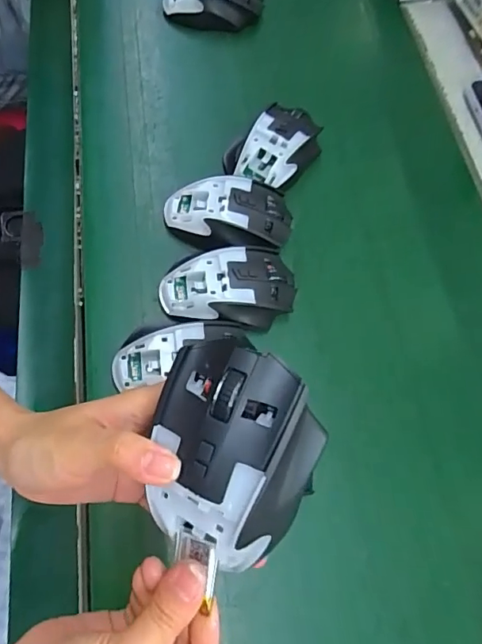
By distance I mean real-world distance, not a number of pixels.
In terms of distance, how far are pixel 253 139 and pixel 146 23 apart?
0.817 ft

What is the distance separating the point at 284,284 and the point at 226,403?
0.788ft

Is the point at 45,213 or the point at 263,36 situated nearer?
the point at 45,213

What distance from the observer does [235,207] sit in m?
0.431

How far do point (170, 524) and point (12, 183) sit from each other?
1.718 ft

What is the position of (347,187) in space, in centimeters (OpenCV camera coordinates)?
(9.7, -14.2, 50.8)

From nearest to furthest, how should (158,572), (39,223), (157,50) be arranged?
(158,572) < (39,223) < (157,50)

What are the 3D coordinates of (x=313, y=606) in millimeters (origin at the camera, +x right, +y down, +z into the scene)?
(41, 196, 375)

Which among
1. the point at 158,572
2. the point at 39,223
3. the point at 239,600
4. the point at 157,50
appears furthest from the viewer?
the point at 157,50

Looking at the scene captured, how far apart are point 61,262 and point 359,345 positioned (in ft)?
0.945

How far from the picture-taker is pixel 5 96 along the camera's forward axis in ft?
2.449

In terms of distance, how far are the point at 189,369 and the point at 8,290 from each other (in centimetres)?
43.0

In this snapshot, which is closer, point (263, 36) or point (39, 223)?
point (39, 223)

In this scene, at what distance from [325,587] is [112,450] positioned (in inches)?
9.58

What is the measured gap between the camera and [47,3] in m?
0.549

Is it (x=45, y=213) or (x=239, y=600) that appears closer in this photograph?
(x=239, y=600)

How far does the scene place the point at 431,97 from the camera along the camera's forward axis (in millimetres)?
524

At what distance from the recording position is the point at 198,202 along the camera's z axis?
0.438m

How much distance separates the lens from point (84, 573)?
1.135ft

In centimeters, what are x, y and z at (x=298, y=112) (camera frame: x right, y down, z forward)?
(5.0, -22.0, 49.6)

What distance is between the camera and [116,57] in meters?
0.517

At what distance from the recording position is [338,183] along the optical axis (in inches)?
19.88

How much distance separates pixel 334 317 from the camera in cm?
47.8
